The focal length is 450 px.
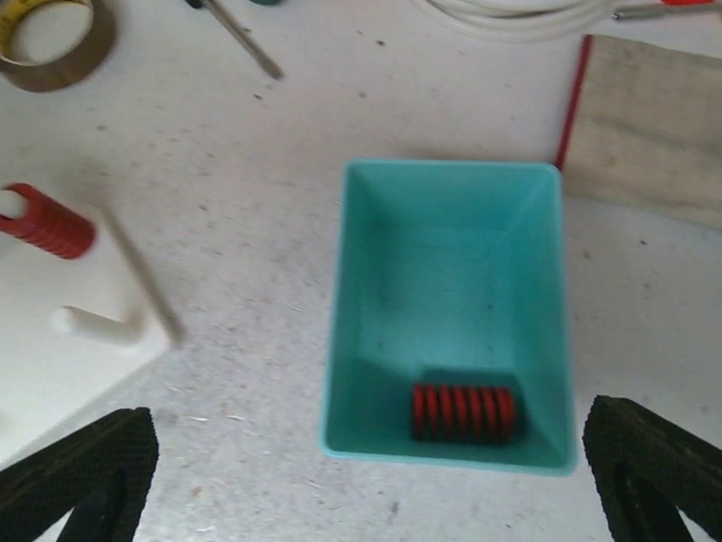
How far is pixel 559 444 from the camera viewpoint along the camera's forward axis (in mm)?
194

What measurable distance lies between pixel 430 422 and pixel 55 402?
22.3 cm

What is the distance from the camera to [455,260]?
0.283m

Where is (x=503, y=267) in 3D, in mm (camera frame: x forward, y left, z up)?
(280, -88, 2)

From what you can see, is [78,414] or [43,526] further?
[78,414]

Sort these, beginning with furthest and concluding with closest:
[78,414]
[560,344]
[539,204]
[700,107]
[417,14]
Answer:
[417,14] → [700,107] → [78,414] → [539,204] → [560,344]

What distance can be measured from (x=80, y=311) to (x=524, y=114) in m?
0.300

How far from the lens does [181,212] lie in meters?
0.306

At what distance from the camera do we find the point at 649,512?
0.261 ft

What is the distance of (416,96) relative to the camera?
1.063 feet

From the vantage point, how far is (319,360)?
10.67 inches

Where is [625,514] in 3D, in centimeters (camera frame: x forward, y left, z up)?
(8.1, -4.8, -4.4)

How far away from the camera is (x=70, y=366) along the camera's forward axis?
10.85 inches

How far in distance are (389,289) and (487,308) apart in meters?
0.060

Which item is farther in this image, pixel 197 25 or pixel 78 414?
pixel 197 25

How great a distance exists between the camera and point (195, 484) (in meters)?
0.253

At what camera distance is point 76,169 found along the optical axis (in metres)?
0.321

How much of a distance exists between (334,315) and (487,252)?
0.402 ft

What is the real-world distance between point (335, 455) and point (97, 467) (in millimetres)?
123

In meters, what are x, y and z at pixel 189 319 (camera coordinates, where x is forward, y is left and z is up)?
(0.283, 0.108, -0.031)

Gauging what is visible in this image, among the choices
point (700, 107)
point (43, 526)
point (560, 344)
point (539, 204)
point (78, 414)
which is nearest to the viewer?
point (43, 526)

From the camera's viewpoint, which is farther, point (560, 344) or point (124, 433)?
point (560, 344)

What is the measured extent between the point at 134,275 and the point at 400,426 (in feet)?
0.636
